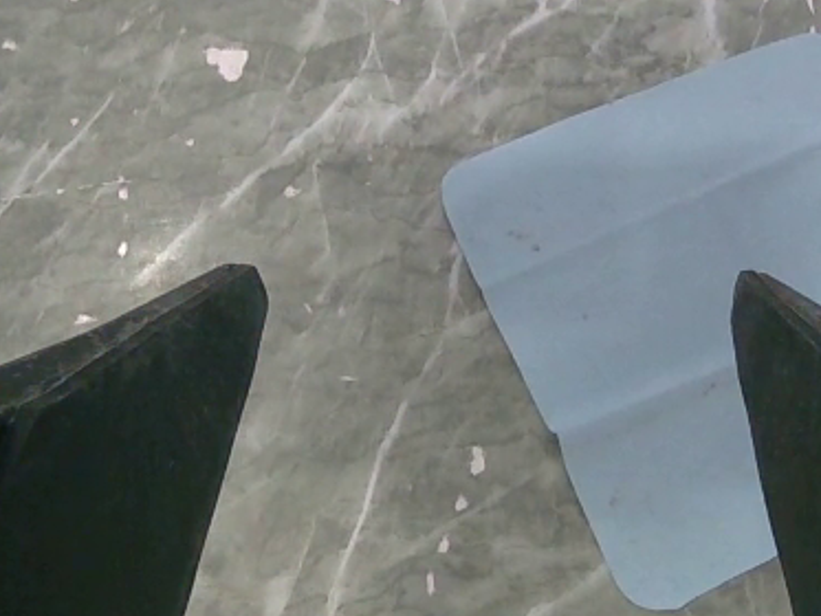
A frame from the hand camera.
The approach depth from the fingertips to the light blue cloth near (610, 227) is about 3 in.
